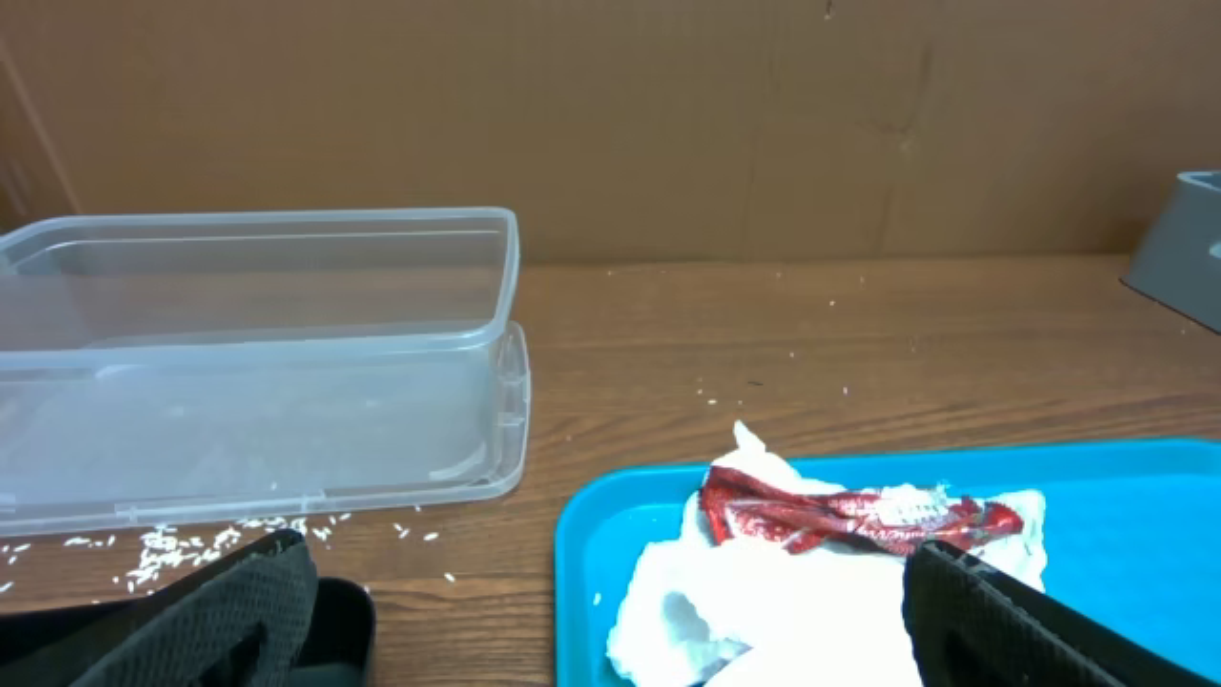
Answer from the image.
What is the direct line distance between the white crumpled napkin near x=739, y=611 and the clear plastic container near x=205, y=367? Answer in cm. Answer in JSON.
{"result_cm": 25.7}

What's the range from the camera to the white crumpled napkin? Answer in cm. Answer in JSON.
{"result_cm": 24.4}

